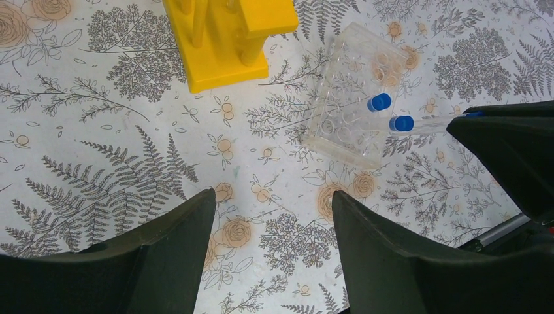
In the camera's view, would moving the gripper a little to the right bring it sideways nearer to the blue cap near column 379, row 103?
Yes.
Assuming x increases rightward, does the blue cap near column 379, row 103 have a larger x-coordinate than the image's centre pixel?
Yes.
